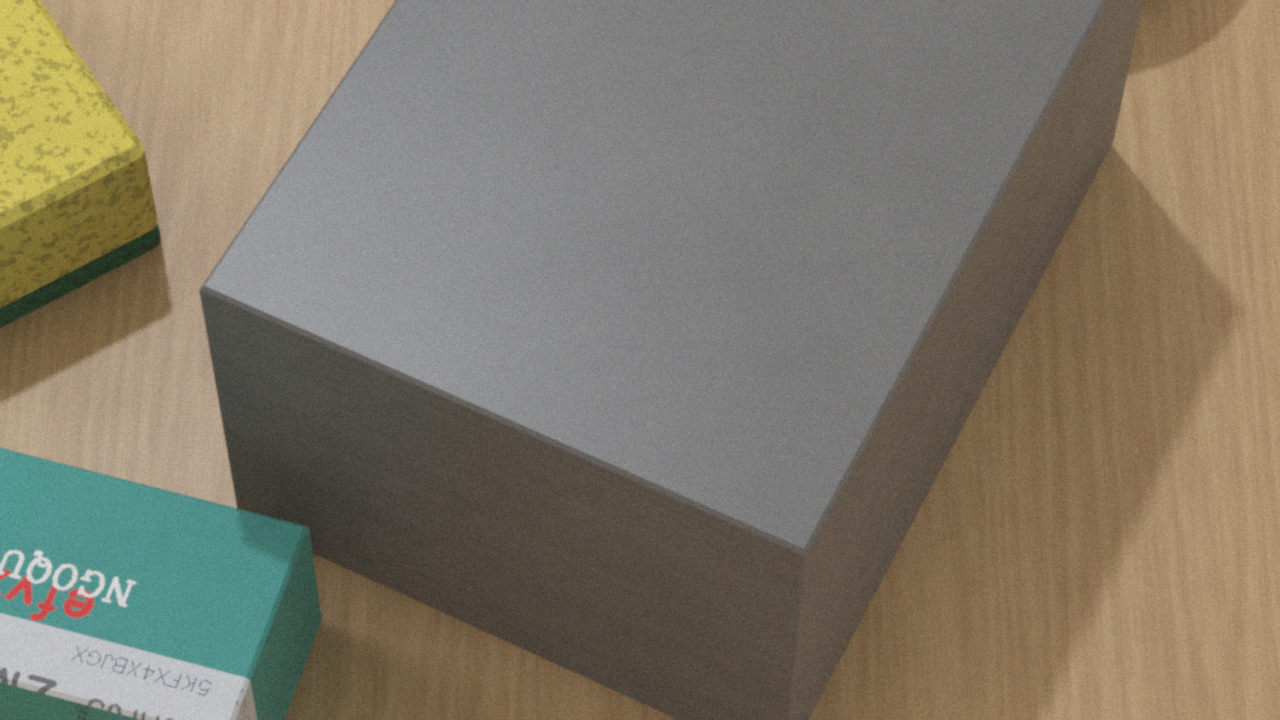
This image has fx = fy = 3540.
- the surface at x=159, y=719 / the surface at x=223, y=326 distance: 7.4 cm
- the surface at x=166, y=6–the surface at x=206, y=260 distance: 7.0 cm
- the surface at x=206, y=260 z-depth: 76.2 cm
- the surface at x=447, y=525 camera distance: 68.3 cm
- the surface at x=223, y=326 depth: 66.1 cm
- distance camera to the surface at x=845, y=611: 69.3 cm
